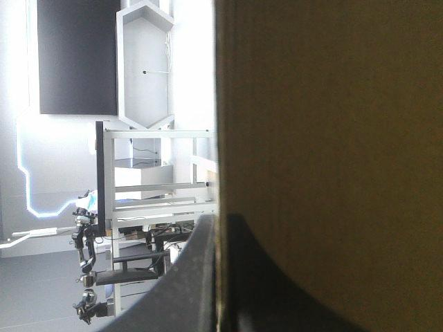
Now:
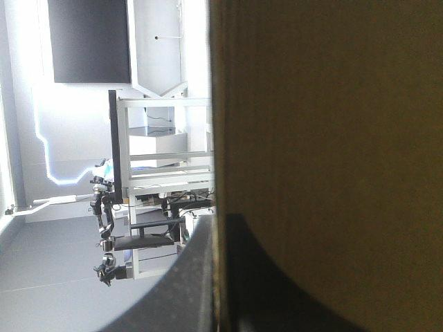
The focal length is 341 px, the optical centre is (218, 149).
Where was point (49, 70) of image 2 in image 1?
[35, 102]
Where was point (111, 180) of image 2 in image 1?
[95, 211]
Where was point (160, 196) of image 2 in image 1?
[144, 229]
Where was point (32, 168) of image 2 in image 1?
[12, 200]
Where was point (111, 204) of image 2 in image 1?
[93, 237]
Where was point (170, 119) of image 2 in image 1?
[156, 151]
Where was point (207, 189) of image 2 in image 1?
[192, 221]
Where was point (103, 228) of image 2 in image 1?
[84, 262]
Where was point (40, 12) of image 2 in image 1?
[29, 45]
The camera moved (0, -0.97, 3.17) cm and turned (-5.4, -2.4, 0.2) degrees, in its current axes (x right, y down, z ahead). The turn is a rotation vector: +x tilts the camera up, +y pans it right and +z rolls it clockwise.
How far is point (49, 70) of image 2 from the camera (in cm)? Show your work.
Match in image 1: (35, 102)
Lens distortion: small
Corrected for the turn = (35, 102) rotated by (5.4, 2.4, -0.2) degrees = (50, 71)
Parallax in x = 50 - 49 = 1 px, too small to triangulate
Depth ≈ 471.9 cm
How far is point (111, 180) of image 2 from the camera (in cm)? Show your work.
Match in image 1: (95, 211)
Lens distortion: small
Corrected for the turn = (95, 211) rotated by (5.4, 2.4, -0.2) degrees = (112, 178)
Parallax in y = 178 - 180 = -2 px, too small to triangulate
Depth ≈ 252.9 cm
